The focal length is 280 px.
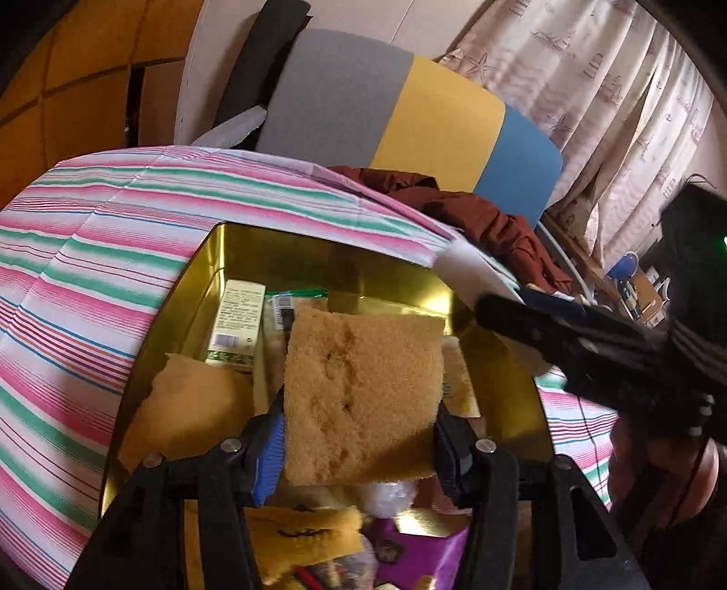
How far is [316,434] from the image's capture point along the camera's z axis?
0.092 metres

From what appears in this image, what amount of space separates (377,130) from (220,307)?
2.723ft

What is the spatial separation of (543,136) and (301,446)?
1300 mm

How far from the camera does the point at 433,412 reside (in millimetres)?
93

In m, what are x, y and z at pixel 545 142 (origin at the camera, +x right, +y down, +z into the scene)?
(0.767, -0.713, 0.774)

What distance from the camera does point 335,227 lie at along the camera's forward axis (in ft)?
1.073

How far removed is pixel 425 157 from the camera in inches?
31.56

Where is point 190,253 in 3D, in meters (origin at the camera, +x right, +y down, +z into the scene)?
(-0.160, -0.061, 0.229)

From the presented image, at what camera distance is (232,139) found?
0.493m

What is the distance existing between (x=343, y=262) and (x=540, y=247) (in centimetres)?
74.7

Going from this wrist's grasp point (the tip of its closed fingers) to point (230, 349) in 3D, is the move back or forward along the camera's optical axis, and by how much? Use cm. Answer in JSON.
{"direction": "forward", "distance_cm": 2.5}

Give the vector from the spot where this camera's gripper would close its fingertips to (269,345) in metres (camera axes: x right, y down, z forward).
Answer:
(-0.059, -0.015, 0.052)

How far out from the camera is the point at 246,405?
130mm

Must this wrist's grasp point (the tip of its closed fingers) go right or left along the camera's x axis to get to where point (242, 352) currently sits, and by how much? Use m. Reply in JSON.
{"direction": "left", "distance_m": 0.069}

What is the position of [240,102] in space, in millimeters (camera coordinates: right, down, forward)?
(-402, -741, 687)

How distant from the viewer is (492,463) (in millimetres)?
64

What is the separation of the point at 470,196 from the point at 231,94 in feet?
2.871

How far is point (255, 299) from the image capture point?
0.611ft

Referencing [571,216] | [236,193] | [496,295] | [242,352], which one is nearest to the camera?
[496,295]

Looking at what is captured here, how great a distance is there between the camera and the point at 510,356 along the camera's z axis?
0.229m

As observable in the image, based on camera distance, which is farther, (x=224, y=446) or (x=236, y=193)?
(x=236, y=193)

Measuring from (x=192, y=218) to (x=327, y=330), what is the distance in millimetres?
256

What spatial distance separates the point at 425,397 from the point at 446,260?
0.266ft

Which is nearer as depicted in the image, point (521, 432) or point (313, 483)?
point (313, 483)

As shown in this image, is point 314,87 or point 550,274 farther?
point 314,87

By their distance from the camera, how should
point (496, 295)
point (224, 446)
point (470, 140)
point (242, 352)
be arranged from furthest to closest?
1. point (470, 140)
2. point (242, 352)
3. point (496, 295)
4. point (224, 446)

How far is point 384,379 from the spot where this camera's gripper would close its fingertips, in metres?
0.037
